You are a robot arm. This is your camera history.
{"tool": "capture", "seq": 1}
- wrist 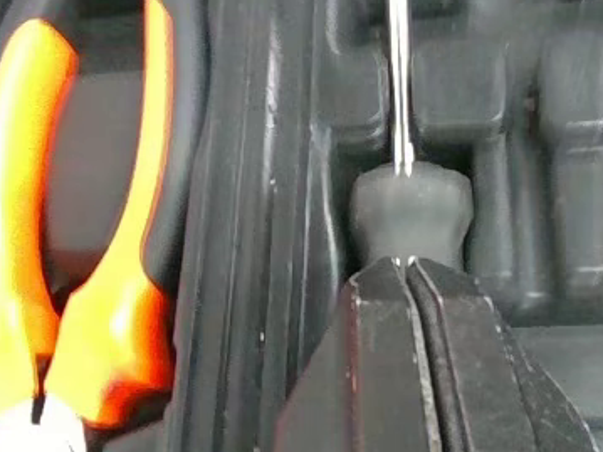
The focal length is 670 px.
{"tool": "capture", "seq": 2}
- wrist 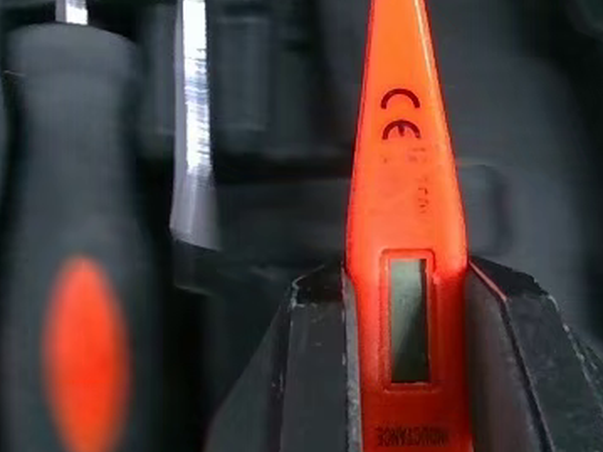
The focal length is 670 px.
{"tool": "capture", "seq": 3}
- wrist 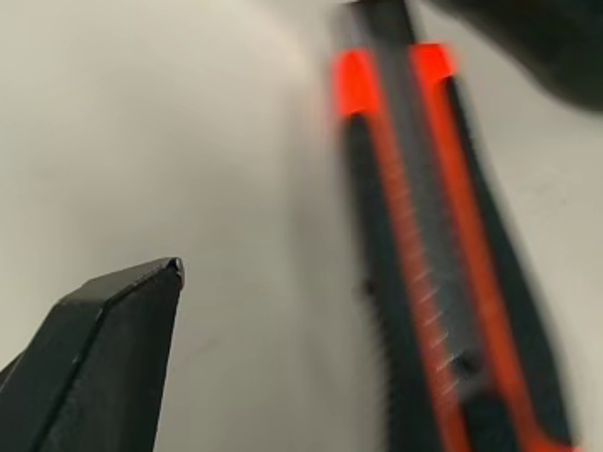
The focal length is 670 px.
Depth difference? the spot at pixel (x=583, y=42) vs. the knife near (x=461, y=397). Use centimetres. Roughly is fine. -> 3 cm
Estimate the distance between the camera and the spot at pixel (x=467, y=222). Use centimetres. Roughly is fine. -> 13 cm
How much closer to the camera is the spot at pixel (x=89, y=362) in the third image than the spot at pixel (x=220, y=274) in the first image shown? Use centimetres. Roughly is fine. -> 4 cm
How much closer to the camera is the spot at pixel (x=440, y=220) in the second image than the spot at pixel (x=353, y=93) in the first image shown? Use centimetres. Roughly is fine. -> 4 cm
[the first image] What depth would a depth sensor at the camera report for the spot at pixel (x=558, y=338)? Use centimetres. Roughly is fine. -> 11 cm
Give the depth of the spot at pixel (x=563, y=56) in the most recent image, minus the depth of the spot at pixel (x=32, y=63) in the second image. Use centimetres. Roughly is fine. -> 3 cm
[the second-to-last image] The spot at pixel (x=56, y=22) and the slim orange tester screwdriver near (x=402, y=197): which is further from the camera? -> The spot at pixel (x=56, y=22)
